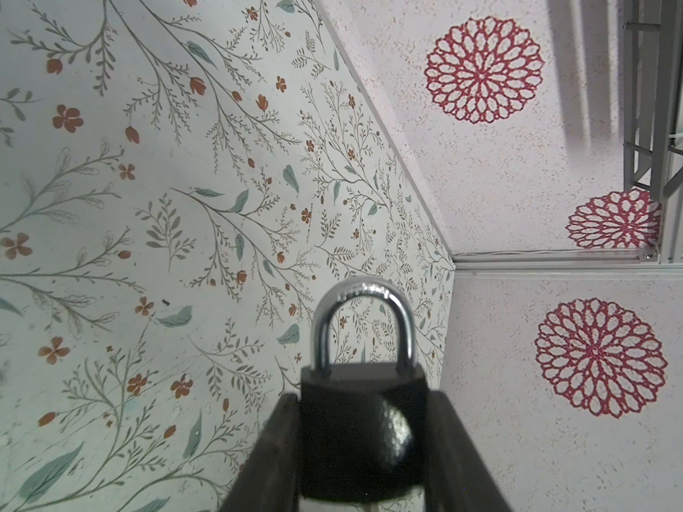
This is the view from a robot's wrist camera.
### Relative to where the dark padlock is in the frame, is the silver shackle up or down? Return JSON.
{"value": "up"}

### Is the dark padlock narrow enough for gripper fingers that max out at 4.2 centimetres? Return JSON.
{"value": true}

